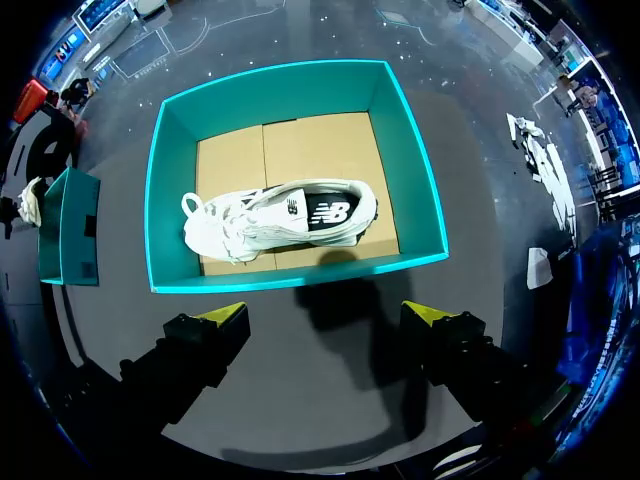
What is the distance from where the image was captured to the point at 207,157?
35.2cm

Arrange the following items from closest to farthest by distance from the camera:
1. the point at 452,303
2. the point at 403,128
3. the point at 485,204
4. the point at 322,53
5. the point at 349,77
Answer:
the point at 403,128, the point at 349,77, the point at 452,303, the point at 485,204, the point at 322,53

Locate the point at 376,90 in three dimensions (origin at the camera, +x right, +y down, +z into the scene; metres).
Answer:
(0.091, -0.245, 0.307)

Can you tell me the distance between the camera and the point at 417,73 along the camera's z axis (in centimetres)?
41.6

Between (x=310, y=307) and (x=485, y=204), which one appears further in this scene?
(x=485, y=204)

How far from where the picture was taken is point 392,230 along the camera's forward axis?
352 millimetres

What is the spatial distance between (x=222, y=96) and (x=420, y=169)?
31.7cm

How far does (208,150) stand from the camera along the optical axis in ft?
1.160

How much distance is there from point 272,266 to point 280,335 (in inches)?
4.83

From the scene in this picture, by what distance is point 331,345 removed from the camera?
1.080ft

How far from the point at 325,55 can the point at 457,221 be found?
1.660 ft

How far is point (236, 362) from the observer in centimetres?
31.6

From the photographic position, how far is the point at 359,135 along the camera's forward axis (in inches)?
14.61

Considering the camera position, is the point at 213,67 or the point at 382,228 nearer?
the point at 382,228

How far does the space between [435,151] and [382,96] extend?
0.174 metres

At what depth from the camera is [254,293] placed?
335mm

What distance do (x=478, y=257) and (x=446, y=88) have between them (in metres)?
0.451

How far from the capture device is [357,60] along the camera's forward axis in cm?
24.2

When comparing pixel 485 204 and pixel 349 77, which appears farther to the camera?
pixel 485 204

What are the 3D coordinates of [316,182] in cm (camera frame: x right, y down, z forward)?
(-1.0, -6.0, 26.2)

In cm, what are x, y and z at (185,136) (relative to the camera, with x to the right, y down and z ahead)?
(-25.9, -17.5, 30.5)

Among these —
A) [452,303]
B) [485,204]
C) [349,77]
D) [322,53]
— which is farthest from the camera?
[322,53]

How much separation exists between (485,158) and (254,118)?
531 millimetres
